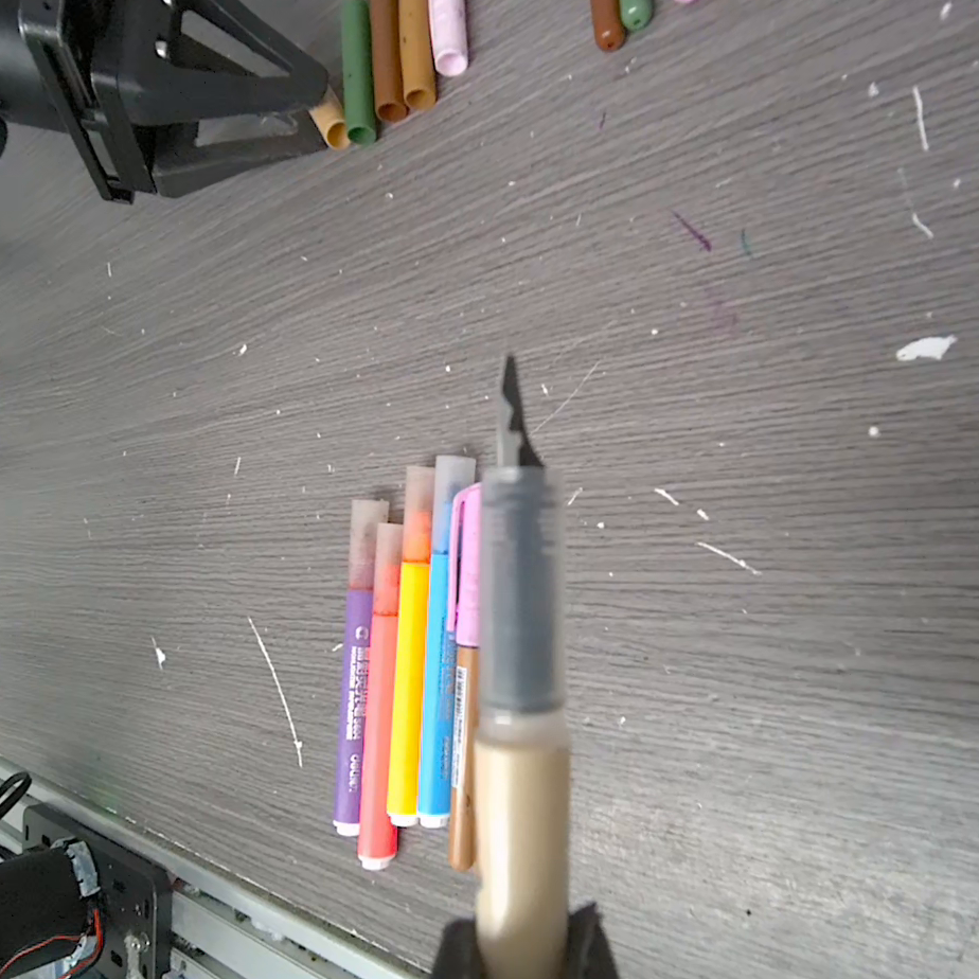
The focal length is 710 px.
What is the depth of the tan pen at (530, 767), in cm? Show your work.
True span ≈ 1.2 cm
Opposite edges: (474, 767), (569, 767)
Span in the image = 569 - 474 = 95 px
Depth = focal length · true span / span in the image = 710 · 1.2 / 95 = 9.0 cm
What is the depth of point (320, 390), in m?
0.337
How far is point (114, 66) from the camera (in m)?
0.269
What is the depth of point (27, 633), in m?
0.555
